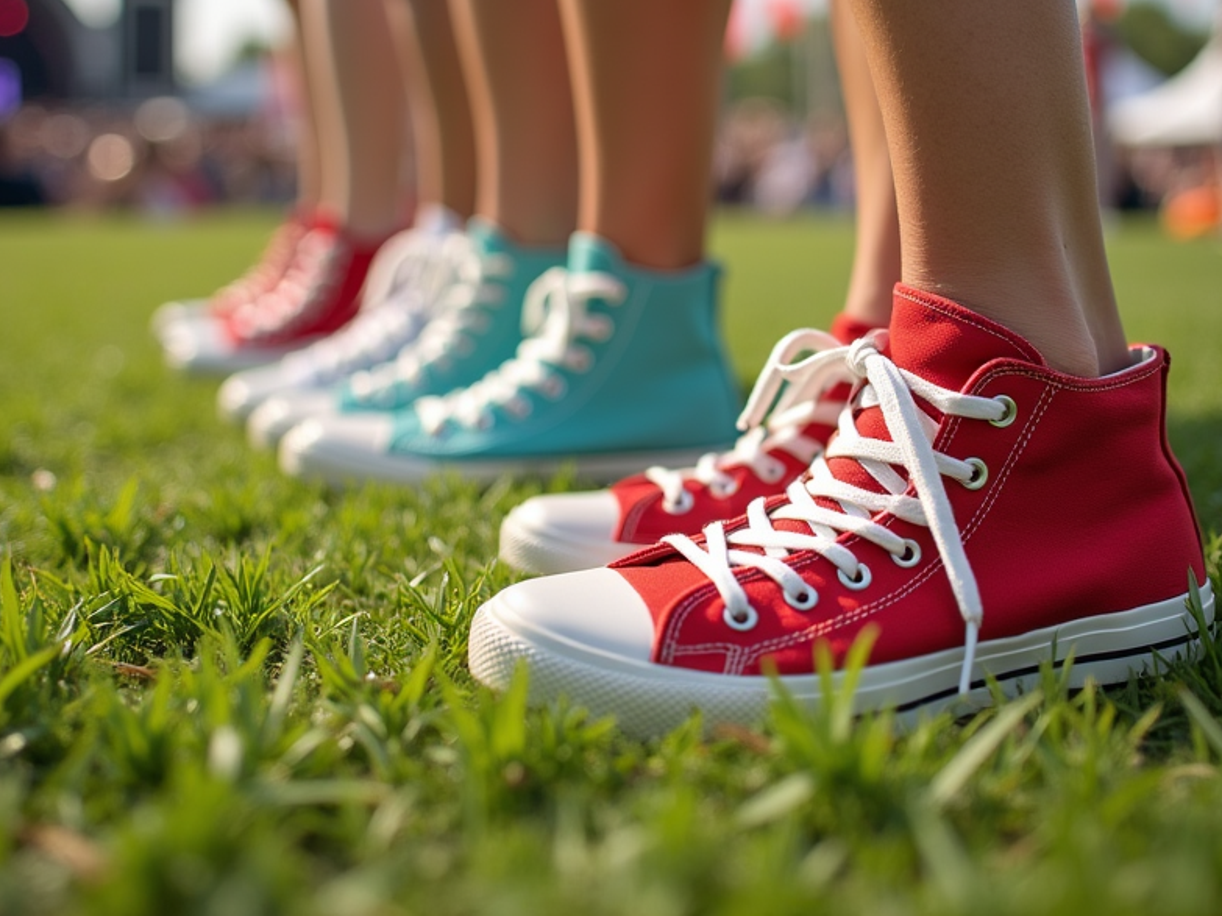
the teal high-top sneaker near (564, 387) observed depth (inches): 35.0
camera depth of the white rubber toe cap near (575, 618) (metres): 0.588
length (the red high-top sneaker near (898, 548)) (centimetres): 25.5
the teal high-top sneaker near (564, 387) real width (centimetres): 10.4
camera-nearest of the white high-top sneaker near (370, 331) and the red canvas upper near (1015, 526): red canvas upper
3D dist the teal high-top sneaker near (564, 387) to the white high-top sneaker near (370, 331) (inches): 11.0
